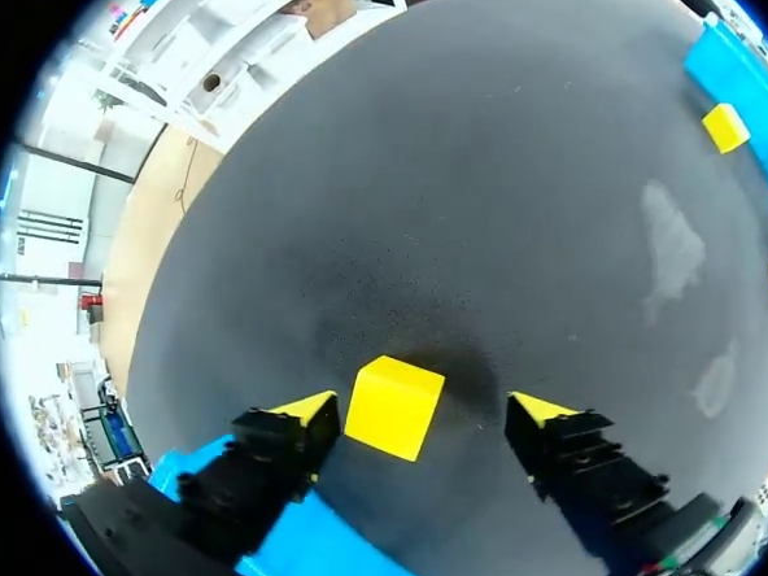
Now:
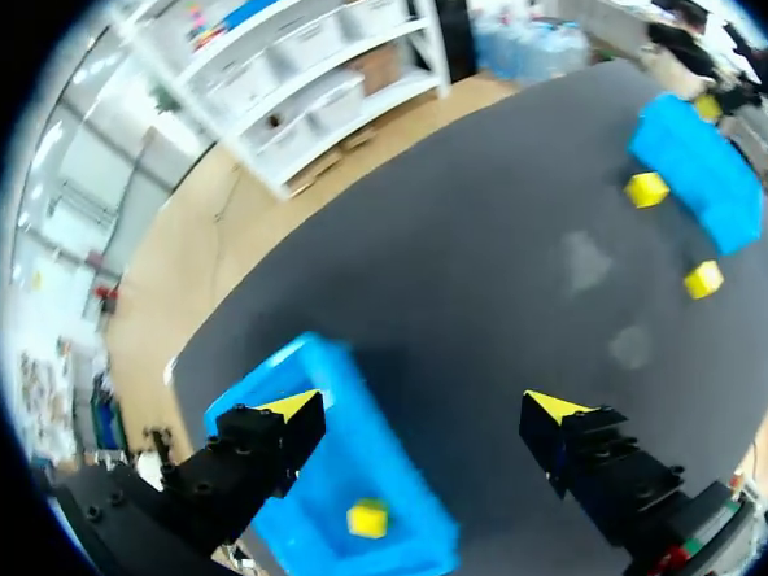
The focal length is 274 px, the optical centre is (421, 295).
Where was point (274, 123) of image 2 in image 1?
[213, 85]
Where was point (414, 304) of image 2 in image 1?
[350, 352]
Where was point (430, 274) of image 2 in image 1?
[373, 288]
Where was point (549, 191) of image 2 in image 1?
[595, 105]
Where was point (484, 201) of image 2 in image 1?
[475, 121]
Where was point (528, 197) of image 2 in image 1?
[561, 114]
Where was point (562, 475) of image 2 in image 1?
on the gripper
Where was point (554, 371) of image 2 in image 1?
hidden
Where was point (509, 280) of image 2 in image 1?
[542, 293]
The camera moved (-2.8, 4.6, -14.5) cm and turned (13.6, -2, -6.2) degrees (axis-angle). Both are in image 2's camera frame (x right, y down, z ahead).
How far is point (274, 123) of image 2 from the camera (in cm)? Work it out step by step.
In image 1: (213, 85)
Lens distortion: too large to triangulate
Estimated depth ≈ 95.1 cm
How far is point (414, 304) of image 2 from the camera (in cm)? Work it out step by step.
In image 1: (350, 352)
Lens distortion: small
With the camera's turn undone = (350, 352) rotated by (-13.6, 2, 6.2) degrees = (345, 415)
Parallax in y = 415 - 304 = 111 px
Pixels from centre = 415 - 295 = 120 px
Depth = (focal length · move down - pixels from centre · move ahead) / parallax = (274 · 4.6 - 120 · (-14.5)) / 111 = (1260.4 - (-1740)) / 111 = 3000.4 / 111 = 27.0 cm
